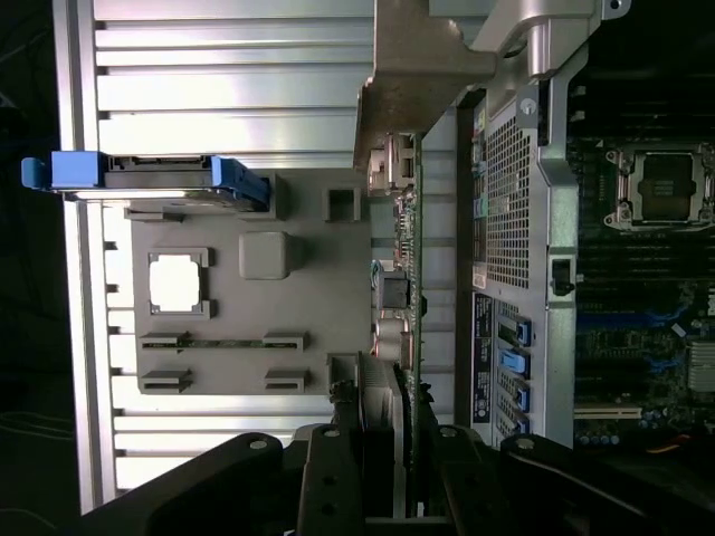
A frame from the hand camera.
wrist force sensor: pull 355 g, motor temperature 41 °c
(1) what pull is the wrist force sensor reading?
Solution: 355 g
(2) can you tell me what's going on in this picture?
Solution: a robot gripper is holding a circuit board upright over a ridged metal surface, with a tray of computer parts on the left and an open computer case on the right.
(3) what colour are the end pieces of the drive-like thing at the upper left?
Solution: blue
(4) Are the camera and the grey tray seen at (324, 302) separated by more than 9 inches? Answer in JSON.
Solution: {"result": true}
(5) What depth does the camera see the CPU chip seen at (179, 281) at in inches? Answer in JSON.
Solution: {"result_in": 15.3}
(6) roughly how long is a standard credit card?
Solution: a standard credit card is about 8.6 cm long.
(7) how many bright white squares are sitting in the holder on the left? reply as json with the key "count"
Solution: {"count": 1}
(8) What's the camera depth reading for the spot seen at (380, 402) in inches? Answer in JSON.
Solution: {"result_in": 5.0}
